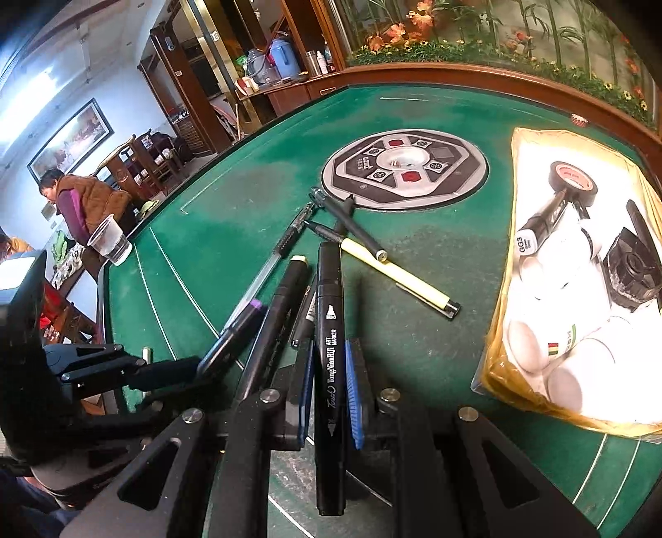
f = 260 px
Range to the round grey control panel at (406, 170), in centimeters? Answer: About 24.4 centimetres.
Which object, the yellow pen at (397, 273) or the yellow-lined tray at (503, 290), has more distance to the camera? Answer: The yellow pen.
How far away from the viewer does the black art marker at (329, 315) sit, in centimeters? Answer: About 12.5 centimetres.
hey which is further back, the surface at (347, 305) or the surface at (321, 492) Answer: The surface at (347, 305).
